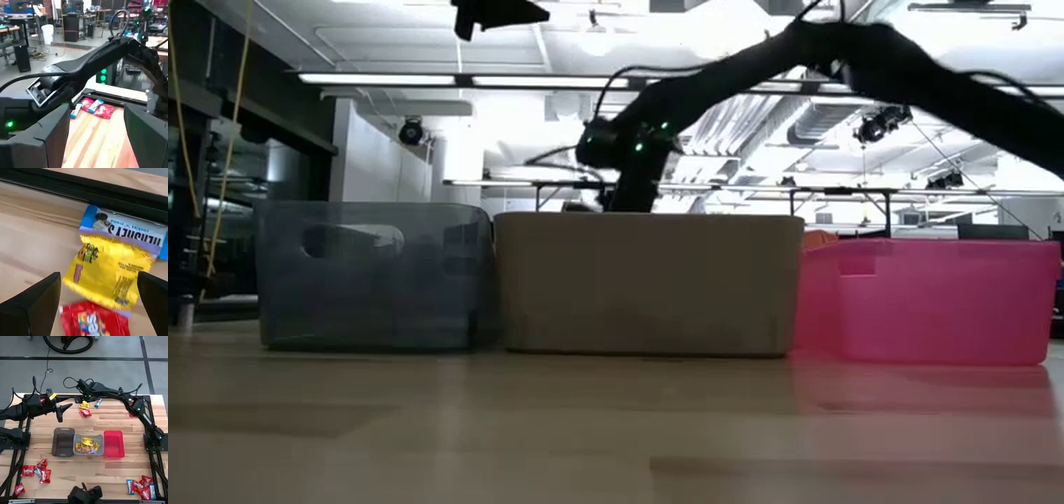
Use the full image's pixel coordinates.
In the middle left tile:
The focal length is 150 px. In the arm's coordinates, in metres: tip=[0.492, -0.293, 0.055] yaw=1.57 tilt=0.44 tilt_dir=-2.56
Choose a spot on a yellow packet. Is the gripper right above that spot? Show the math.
Yellow packet: pixel (109, 273)
Where the gripper would land: (107, 271)
Offset right in the picture ≈ 0.002 m
Offset up in the picture ≈ -0.002 m
Picture right, in the arm's axes = (cos(yaw), sin(yaw)) = (cos(1.57), sin(1.57)) = (0.001, 1.000)
Picture up, in the arm's axes = (-sin(yaw), cos(yaw)) = (-1.000, 0.001)
Move = offset right * picture right + offset up * picture up = 0.002 * (0.001, 1.000) + (-0.002) * (-1.000, 0.001) = (0.002, 0.002) m
Target = tip + move = (0.492, -0.293) + (0.002, 0.002) = (0.494, -0.291) m
Length of the move = sqrt(0.002^2 + 0.002^2) = 0.003 m
Lined up (within 0.02 m)? 0.003 < 0.02, so yes
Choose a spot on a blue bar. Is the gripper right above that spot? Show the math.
Blue bar: pixel (128, 229)
Where the gripper would land: (107, 271)
Offset right in the picture ≈ 0.019 m
Offset up in the picture ≈ 0.040 m
Picture right, in the arm's axes = (cos(yaw), sin(yaw)) = (cos(1.57), sin(1.57)) = (0.001, 1.000)
Picture up, in the arm's axes = (-sin(yaw), cos(yaw)) = (-1.000, 0.001)
Move = offset right * picture right + offset up * picture up = 0.019 * (0.001, 1.000) + 0.040 * (-1.000, 0.001) = (-0.040, 0.019) m
Target = tip + move = (0.492, -0.293) + (-0.040, 0.019) = (0.452, -0.274) m
Length of the move = sqrt((-0.040)^2 + 0.019^2) = 0.044 m
Lined up (within 0.02 m)? 0.044 >= 0.02, so no
